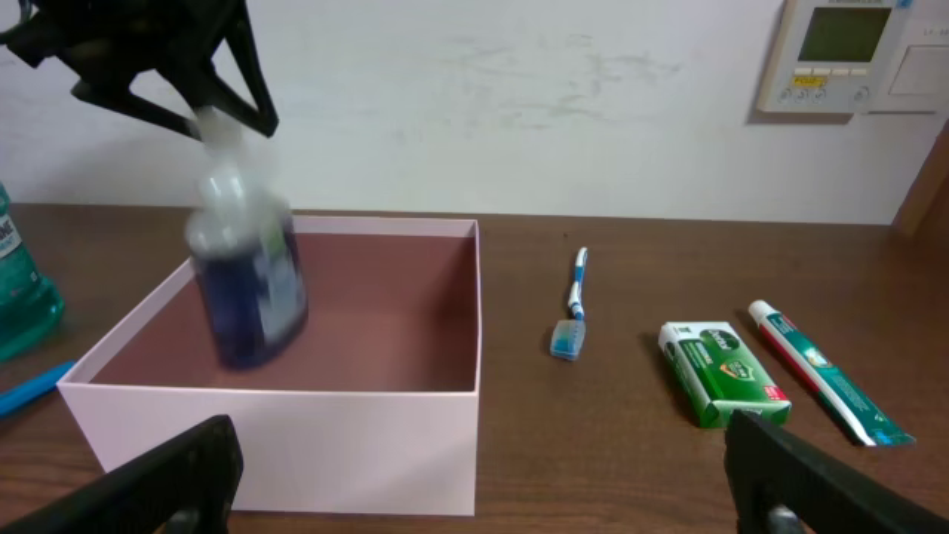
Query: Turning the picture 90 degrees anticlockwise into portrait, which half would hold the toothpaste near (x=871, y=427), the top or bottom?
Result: top
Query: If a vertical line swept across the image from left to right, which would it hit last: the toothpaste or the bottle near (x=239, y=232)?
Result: the toothpaste
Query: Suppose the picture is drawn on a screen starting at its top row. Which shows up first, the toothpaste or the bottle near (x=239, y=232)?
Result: the bottle
